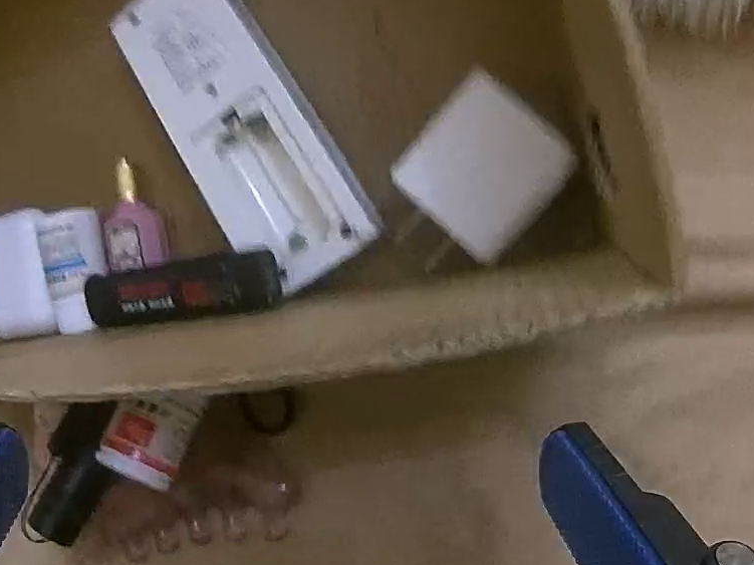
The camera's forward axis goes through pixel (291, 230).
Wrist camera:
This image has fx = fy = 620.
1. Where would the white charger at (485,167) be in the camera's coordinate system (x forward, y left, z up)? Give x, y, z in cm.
(16.8, -5.6, 2.5)
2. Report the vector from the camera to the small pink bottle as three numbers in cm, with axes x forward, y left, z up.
(22.7, 5.8, 0.9)
